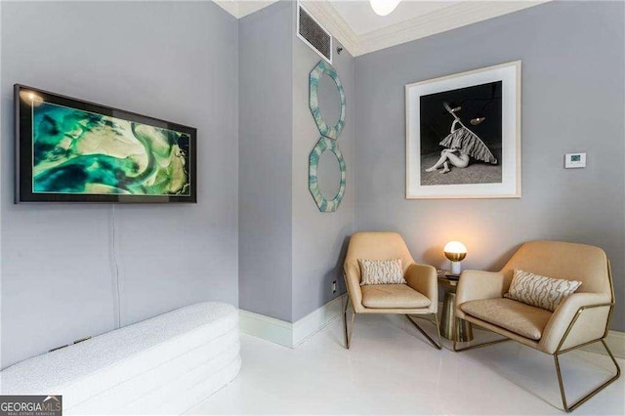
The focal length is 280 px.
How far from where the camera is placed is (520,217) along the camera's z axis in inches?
95.4

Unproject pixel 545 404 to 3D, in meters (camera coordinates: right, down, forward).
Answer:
(1.36, 1.15, 1.61)

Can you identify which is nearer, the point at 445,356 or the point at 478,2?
the point at 445,356

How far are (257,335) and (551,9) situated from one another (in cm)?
372

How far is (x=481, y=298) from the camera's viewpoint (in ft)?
7.15

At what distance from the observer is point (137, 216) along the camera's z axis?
5.96 feet

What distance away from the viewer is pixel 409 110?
114 inches

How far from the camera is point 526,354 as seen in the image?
7.00 ft

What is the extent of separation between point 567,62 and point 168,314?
3621mm

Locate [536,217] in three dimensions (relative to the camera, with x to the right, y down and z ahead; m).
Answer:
(1.92, 0.08, 2.36)

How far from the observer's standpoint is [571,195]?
2221mm

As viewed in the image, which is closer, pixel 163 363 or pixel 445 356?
pixel 163 363

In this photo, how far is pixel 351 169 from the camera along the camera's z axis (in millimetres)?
3211

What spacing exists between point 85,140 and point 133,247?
70cm

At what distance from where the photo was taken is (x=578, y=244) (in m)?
2.06

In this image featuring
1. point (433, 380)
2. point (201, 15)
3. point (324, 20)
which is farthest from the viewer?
point (324, 20)

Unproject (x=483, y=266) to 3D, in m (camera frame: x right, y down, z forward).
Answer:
(1.60, 0.54, 2.57)

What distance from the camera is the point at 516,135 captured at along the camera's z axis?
7.90ft

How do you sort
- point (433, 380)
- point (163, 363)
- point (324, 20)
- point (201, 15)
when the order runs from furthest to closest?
point (324, 20) → point (201, 15) → point (433, 380) → point (163, 363)

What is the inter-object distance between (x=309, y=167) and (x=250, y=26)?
4.51ft

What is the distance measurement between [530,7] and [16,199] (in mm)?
3805

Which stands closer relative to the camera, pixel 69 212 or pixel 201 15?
pixel 69 212

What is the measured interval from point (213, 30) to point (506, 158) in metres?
2.78
